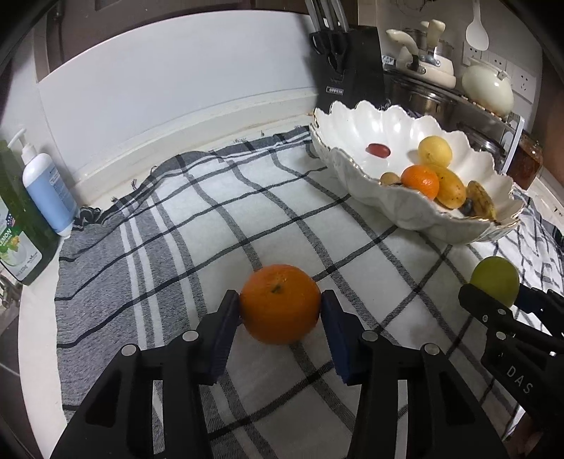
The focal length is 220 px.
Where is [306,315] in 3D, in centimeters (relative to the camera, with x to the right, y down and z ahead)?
(1.4, 3.8, 10.6)

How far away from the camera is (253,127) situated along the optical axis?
1.249 ft

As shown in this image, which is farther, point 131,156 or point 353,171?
point 131,156

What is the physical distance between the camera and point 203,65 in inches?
10.18

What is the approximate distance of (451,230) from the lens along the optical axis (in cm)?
13.1

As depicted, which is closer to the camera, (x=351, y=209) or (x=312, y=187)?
(x=351, y=209)

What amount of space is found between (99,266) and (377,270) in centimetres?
28.0

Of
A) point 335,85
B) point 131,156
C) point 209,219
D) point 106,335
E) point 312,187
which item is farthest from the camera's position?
point 335,85

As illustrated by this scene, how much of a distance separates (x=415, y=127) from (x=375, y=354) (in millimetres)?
371

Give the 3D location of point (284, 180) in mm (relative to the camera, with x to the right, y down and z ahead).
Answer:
(6, -71, 252)

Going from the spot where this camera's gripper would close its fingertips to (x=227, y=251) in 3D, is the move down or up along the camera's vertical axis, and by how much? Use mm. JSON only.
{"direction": "up", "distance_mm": 25}

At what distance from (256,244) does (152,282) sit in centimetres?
10.1

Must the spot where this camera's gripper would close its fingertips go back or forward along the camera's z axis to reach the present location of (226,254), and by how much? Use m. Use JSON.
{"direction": "forward", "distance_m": 0.054}

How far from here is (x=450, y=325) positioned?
12.5cm

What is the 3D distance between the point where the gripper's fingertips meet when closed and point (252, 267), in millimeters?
50

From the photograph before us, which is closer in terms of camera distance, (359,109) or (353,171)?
(353,171)

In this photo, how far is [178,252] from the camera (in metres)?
0.188

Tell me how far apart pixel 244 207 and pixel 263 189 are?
0.121ft

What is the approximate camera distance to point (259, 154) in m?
0.290

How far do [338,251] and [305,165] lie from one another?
0.143 meters

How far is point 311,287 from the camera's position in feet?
0.368

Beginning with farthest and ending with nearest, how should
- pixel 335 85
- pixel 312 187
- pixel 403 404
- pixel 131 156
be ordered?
pixel 335 85 > pixel 131 156 > pixel 312 187 > pixel 403 404

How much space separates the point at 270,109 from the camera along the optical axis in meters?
0.378

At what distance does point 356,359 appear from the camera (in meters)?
0.065

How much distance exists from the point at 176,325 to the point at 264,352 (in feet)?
0.229

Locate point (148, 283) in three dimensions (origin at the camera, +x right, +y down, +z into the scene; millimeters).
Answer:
(-117, 39, 165)

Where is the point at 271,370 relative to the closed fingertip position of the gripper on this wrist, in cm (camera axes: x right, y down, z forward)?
(-0.5, 4.9, -1.0)
